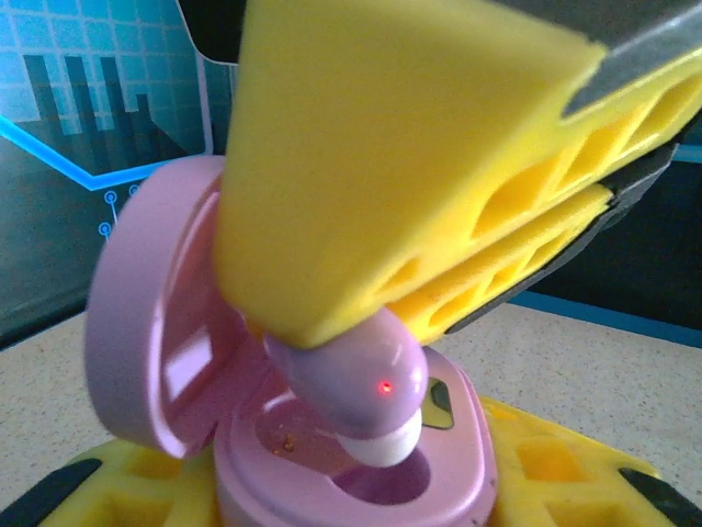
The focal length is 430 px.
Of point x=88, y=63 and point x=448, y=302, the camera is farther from point x=88, y=63.
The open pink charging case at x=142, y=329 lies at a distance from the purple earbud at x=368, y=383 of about 2.3 cm.
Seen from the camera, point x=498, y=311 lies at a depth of 55.8 cm.
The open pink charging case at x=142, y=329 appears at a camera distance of 4.2 cm.
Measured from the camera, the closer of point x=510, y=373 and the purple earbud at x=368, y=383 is the purple earbud at x=368, y=383.
